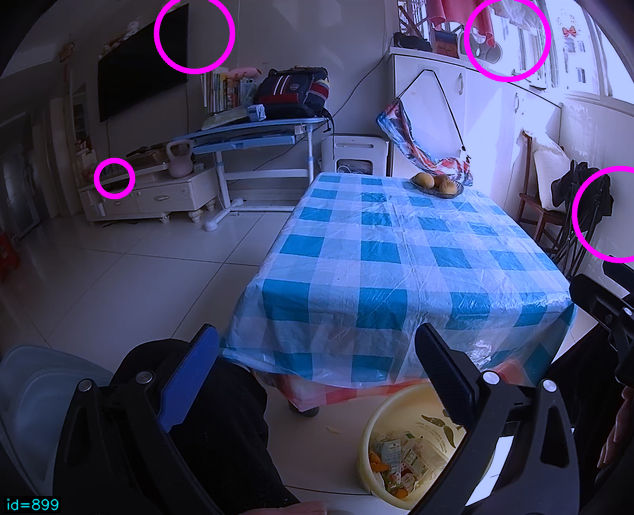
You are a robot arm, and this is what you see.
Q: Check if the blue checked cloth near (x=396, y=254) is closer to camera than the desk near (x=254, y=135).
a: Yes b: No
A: a
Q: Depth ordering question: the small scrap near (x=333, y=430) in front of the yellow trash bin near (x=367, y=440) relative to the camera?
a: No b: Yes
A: a
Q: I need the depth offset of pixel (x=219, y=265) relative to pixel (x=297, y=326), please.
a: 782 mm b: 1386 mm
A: a
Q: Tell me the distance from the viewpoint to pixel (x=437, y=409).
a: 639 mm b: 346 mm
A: b
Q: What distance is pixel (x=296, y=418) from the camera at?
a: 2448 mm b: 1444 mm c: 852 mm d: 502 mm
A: d
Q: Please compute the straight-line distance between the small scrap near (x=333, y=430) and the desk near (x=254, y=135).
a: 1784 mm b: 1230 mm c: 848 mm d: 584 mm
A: b
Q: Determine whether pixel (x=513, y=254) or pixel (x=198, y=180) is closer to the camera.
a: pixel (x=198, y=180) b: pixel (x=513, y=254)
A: b
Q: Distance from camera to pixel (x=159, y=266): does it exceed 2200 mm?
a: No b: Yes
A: a
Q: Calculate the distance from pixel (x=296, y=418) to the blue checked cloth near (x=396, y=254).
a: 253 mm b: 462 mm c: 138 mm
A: b
